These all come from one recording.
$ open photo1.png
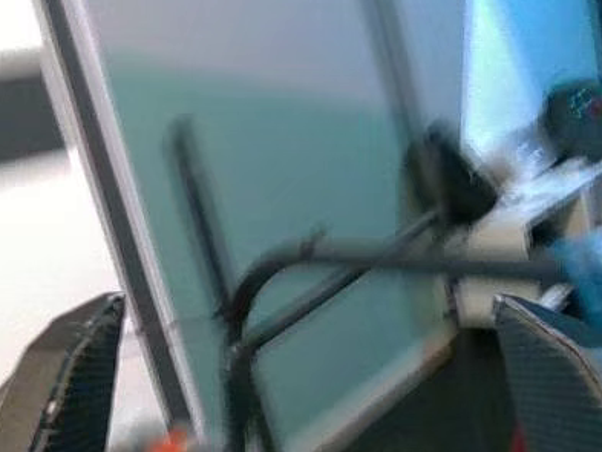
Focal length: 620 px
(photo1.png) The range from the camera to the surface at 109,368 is 9.5 cm.
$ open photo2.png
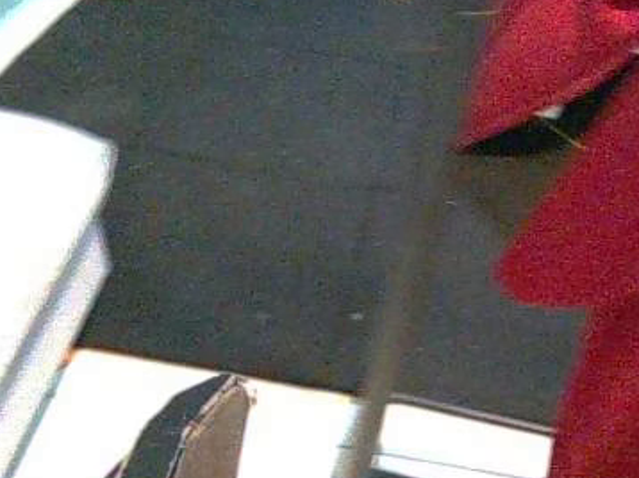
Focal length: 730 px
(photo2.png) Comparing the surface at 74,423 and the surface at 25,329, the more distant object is the surface at 74,423.
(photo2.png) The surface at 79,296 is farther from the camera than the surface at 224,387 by 68.9 cm.
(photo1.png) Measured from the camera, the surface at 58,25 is 115.8 cm away.
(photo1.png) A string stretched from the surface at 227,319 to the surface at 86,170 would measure 76.6 cm.
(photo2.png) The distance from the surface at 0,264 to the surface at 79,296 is 10.7 cm.
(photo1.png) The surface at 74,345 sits 8.5 cm from the camera.
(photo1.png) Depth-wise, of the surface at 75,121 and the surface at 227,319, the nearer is the surface at 227,319.
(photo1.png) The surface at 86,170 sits 119.5 cm from the camera.
